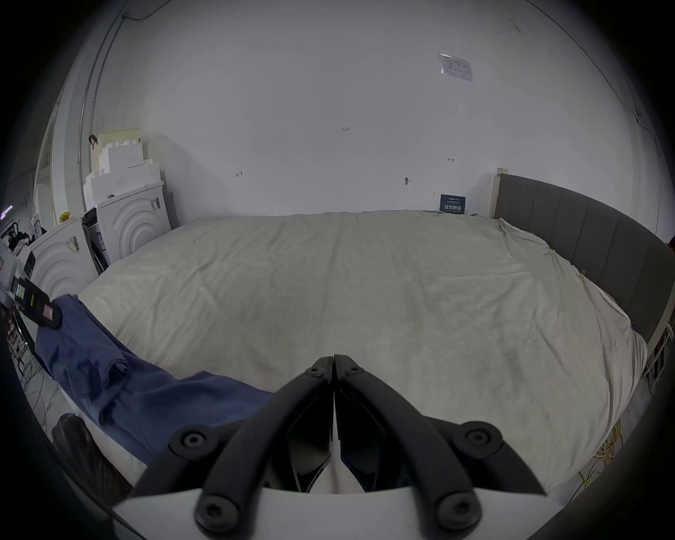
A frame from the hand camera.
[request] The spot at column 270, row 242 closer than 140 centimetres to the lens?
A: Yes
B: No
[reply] A
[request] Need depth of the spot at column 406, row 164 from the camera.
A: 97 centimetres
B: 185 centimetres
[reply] A
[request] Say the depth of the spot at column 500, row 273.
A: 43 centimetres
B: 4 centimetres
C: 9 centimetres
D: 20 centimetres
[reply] A
